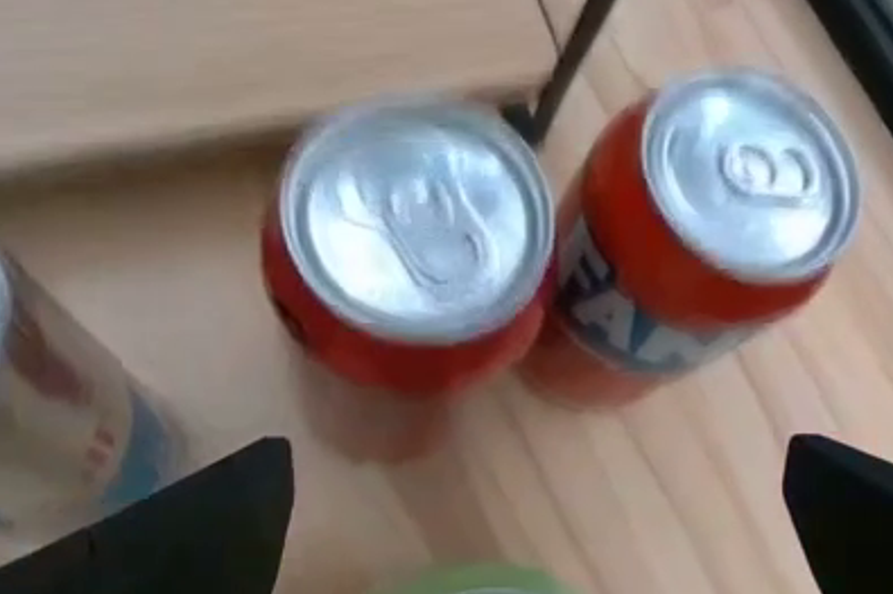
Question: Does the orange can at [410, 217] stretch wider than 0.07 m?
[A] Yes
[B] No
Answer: B

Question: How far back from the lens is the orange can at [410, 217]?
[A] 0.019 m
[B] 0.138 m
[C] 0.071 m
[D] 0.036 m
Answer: B

